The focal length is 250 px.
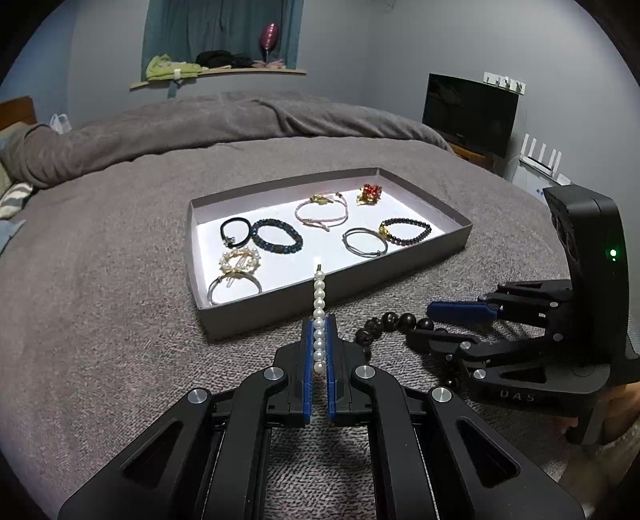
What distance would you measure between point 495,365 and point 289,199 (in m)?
0.305

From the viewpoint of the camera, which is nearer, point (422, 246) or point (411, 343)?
point (411, 343)

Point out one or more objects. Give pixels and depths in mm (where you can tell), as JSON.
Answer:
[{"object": "thin grey bangle", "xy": [365, 242]}, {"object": "black hair tie", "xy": [236, 230]}, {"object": "thin silver bangle", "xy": [234, 286]}, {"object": "pearl wreath clip", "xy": [239, 260], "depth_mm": 233}, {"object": "dark blue beaded bracelet", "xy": [276, 236]}, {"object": "gold clasp", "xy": [321, 199], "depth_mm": 335}]

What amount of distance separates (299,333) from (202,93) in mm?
2305

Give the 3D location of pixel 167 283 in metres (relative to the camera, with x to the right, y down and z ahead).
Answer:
(-0.143, 0.018, 0.200)

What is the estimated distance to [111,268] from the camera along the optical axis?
20.5cm

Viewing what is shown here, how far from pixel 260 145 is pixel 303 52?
2.036 metres

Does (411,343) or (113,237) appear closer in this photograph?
(411,343)

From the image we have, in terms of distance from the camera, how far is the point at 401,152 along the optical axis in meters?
0.657

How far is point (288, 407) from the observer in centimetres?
6.5

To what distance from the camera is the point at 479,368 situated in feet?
0.345

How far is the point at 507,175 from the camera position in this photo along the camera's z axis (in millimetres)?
1164

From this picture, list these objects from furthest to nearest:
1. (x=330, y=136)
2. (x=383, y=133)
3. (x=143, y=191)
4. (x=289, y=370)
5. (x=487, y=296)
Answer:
(x=383, y=133) → (x=330, y=136) → (x=143, y=191) → (x=487, y=296) → (x=289, y=370)

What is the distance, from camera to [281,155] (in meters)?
0.531

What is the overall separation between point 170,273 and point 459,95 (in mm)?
1842

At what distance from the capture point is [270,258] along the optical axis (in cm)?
24.2

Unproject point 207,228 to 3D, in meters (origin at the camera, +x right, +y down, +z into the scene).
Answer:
(-0.139, -0.045, 0.280)

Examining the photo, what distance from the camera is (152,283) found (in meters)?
0.198
